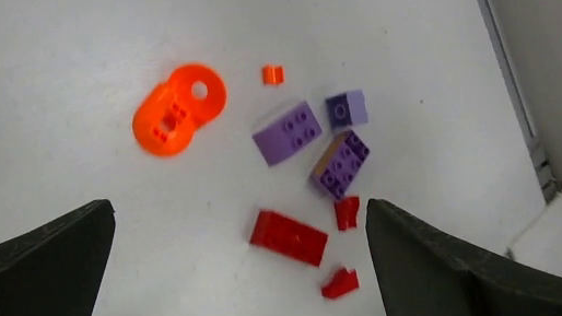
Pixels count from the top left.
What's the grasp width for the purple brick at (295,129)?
31 millimeters.

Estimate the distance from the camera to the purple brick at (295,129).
364 millimeters.

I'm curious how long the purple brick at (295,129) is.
56 millimeters.

